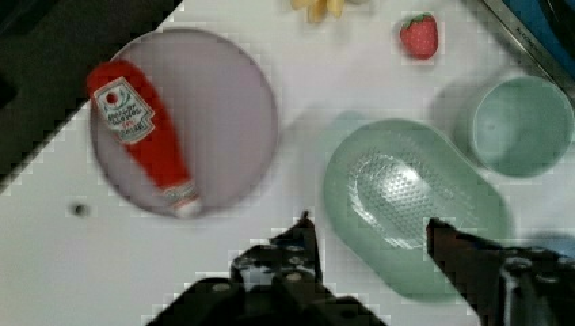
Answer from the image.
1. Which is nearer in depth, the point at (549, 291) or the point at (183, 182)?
The point at (549, 291).
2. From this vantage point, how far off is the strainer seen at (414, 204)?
57.0 cm.
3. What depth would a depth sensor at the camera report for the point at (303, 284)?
10.5 cm.
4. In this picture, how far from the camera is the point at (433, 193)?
56.8 cm.
